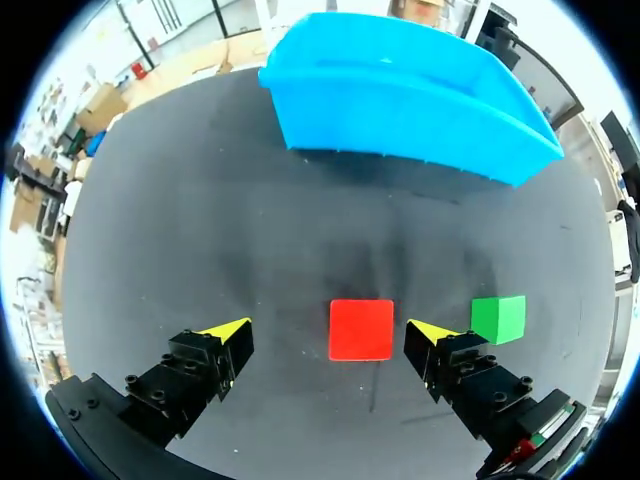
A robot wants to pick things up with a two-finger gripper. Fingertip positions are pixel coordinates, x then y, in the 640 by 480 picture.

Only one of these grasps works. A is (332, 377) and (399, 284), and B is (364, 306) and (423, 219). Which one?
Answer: A

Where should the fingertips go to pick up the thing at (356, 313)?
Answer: [[308, 325], [400, 322]]

